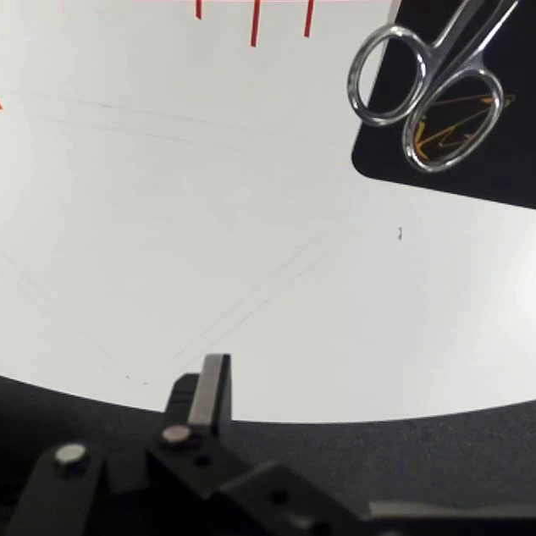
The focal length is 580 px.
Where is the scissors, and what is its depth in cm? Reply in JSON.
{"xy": [437, 77], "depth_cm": 34.3}
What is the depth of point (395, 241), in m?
0.450
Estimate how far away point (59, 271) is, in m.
0.515
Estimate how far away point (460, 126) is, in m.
0.366
